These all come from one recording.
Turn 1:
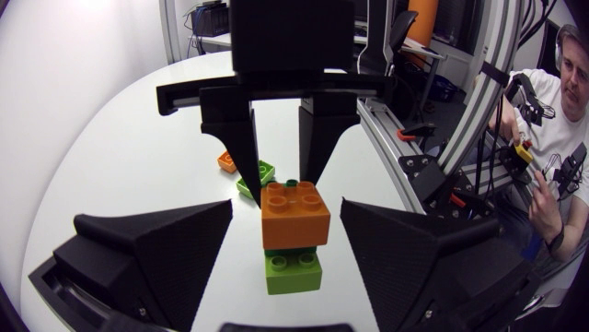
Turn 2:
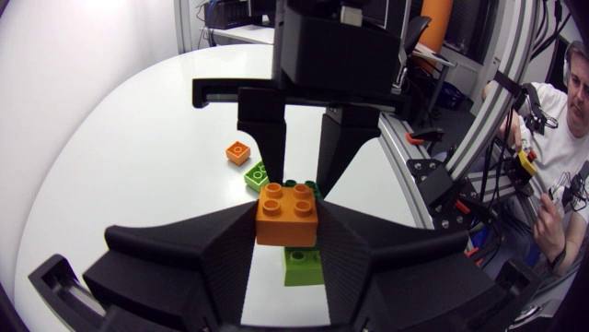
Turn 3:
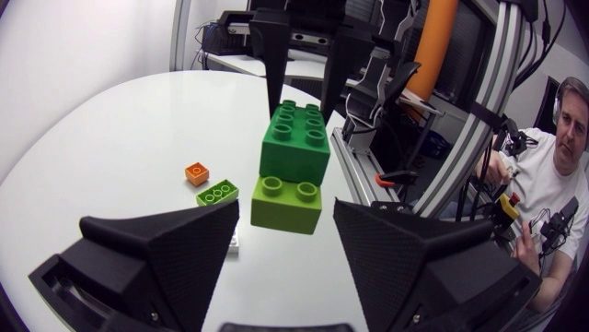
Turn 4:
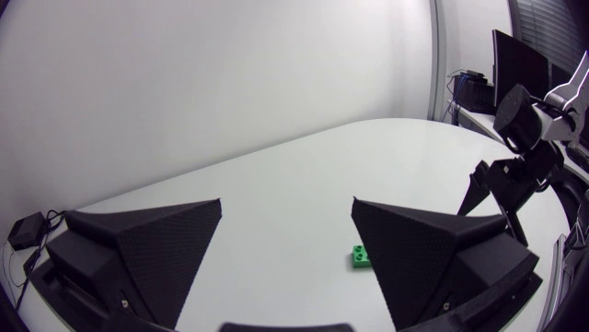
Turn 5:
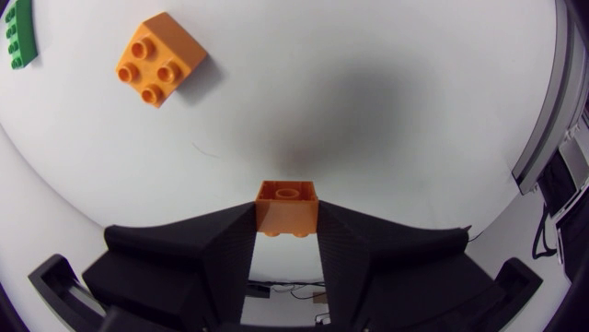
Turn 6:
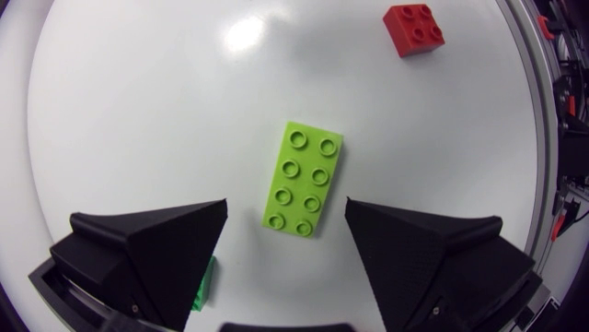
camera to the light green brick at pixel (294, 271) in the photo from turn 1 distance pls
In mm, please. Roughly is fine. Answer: That's 120 mm.
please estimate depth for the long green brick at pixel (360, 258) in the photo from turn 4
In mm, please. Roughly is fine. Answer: Depth: 260 mm.
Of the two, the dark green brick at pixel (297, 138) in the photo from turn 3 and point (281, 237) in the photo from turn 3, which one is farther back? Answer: Point (281, 237) in the photo from turn 3 is further.
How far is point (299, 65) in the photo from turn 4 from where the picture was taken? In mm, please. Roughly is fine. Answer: It's 636 mm away.
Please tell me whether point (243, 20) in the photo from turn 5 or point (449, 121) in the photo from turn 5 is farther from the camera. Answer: Point (449, 121) in the photo from turn 5, it's more distant.
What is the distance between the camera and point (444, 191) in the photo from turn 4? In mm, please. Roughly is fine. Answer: Around 381 mm.
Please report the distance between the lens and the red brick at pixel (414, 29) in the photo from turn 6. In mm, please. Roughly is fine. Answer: About 93 mm.
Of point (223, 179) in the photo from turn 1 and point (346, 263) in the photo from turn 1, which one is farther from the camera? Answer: Point (223, 179) in the photo from turn 1, by depth.
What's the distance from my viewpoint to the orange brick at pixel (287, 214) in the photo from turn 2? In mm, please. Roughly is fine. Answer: Approximately 102 mm.
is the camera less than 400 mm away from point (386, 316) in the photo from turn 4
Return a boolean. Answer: true
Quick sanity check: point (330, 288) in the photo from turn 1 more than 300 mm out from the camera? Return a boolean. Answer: false
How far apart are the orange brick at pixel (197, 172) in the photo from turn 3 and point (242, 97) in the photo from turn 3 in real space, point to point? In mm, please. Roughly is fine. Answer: I'd say 435 mm.
